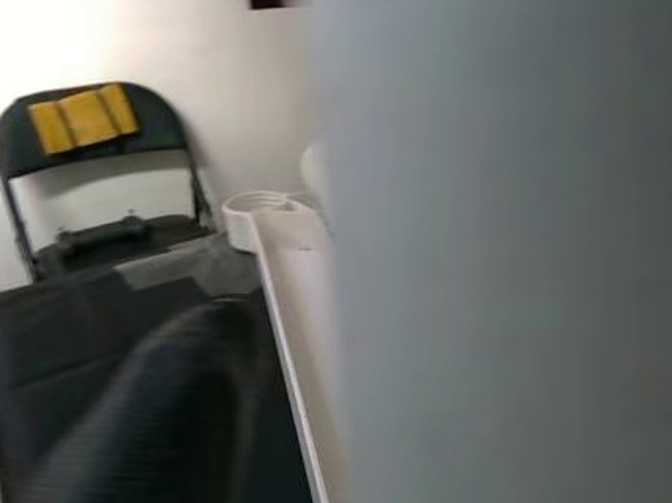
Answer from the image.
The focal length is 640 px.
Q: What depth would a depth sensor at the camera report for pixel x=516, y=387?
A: 8.8 centimetres.
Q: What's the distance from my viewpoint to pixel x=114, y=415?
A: 6.5 centimetres.
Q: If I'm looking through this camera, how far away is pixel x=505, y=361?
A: 8.8 centimetres.
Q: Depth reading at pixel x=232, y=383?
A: 7.3 centimetres.
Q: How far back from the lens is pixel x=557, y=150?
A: 7.8 centimetres.
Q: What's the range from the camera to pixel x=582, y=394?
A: 8.4 centimetres.
